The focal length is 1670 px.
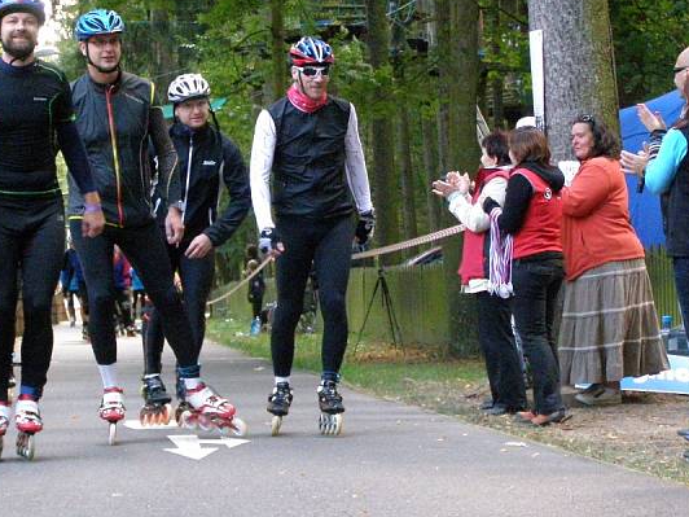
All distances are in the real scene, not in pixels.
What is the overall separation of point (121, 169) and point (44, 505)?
290 centimetres

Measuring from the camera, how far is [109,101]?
9.25m

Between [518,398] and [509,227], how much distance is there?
137 centimetres

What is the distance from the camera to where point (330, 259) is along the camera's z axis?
9.48 m

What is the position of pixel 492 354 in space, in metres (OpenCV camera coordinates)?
(1.03, 0.66, 11.59)

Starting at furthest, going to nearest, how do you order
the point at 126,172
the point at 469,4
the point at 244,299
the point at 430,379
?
the point at 244,299 > the point at 469,4 > the point at 430,379 > the point at 126,172

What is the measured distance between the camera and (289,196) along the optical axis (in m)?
9.48

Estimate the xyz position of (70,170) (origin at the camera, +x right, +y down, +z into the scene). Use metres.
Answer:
(-1.42, -0.46, 8.63)

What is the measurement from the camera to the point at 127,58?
40554 millimetres

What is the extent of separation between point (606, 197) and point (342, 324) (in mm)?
2935

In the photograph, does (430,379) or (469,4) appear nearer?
(430,379)

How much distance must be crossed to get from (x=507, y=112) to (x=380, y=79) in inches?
713

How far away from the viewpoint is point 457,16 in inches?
717

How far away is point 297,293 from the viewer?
9585 millimetres

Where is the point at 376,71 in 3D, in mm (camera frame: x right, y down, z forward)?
(482, -2833, 25317)

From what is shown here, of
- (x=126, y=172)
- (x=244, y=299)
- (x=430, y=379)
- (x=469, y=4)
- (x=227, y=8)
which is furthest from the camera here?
(x=244, y=299)

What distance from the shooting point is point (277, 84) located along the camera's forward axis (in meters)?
26.6

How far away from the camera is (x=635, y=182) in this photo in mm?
16394

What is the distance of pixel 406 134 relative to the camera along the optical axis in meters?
40.4

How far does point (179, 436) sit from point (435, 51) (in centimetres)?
1596

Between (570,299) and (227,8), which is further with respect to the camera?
(227,8)

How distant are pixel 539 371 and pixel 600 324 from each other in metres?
1.47

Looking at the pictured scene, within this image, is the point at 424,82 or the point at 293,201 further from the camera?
the point at 424,82
